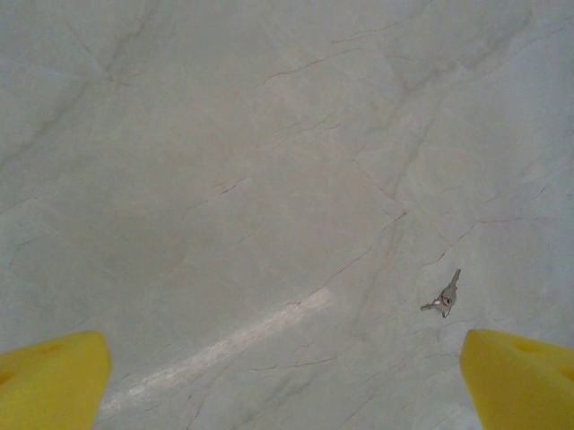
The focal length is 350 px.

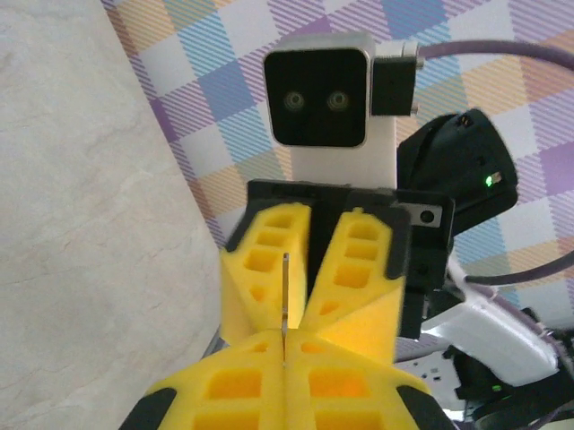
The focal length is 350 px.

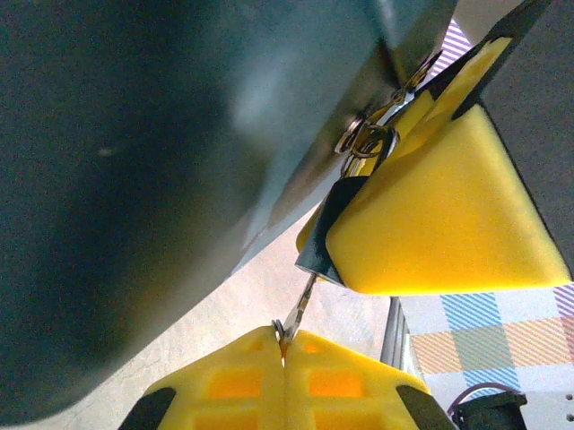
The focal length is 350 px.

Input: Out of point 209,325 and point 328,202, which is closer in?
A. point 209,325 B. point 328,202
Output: B
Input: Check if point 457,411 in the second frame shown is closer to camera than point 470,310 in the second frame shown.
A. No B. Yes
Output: A
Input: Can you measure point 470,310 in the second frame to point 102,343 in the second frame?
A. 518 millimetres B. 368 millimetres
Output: B
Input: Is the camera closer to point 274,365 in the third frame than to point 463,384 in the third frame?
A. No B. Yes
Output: B
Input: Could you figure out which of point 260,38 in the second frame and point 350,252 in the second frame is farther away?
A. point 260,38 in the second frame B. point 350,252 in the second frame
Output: A
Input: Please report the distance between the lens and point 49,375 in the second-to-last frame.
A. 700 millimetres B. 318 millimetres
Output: B
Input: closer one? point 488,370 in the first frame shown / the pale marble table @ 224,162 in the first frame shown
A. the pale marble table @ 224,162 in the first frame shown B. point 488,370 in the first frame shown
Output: B
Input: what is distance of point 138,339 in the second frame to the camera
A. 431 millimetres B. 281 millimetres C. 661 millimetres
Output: A
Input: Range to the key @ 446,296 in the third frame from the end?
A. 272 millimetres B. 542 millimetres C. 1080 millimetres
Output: A
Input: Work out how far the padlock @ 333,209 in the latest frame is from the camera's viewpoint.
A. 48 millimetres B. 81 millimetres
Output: B
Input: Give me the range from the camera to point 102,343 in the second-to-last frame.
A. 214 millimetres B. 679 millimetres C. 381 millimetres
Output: C
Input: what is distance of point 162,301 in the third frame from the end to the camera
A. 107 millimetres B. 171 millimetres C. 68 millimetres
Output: B
